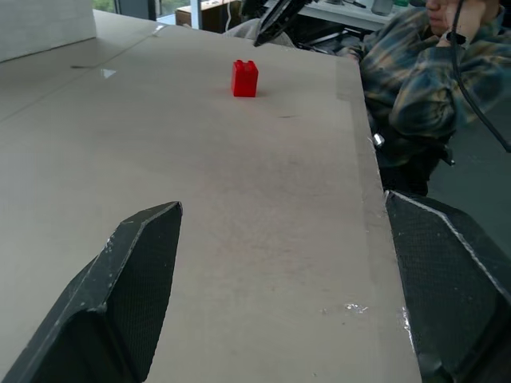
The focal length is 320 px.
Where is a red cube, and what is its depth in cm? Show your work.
Location: (243, 83)
Endpoints: (243, 97), (246, 62)
Span in pixels = √((246 − 243)² + (97 − 62)²) = 35 px
True span ≈ 4.3 cm
Distance = focal length × true span / span in pixels = 320 × 4.3 / 35 = 39.3 cm
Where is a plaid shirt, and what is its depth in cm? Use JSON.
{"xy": [413, 96], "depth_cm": 67.3}
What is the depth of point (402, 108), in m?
0.69
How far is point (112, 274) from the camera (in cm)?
6.2
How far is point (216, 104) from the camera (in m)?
0.39
